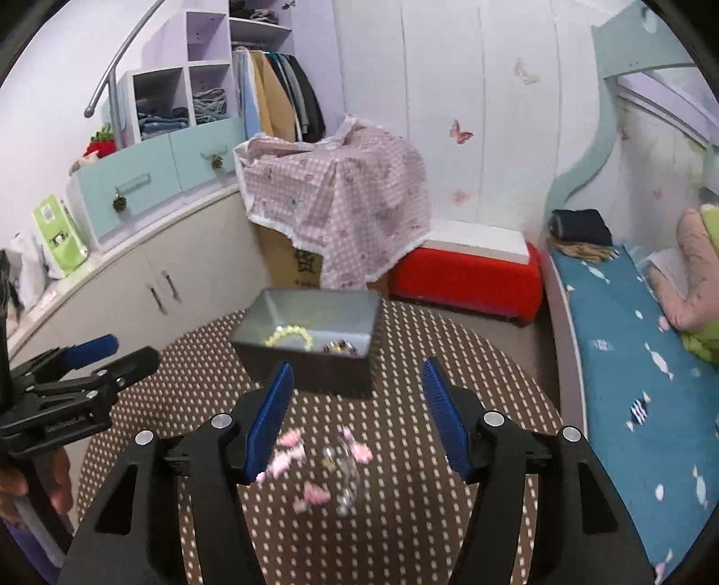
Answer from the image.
Checking: how far is pixel (542, 279) from my camera right now? [inches] A rough figure will do.
45 in.

Checking: how far is pixel (216, 259) from my camera right now? [inches] A rough figure will do.
38 in.

Checking: how far is pixel (355, 114) from my camera right now? [inches] A rough figure will do.
51 in.

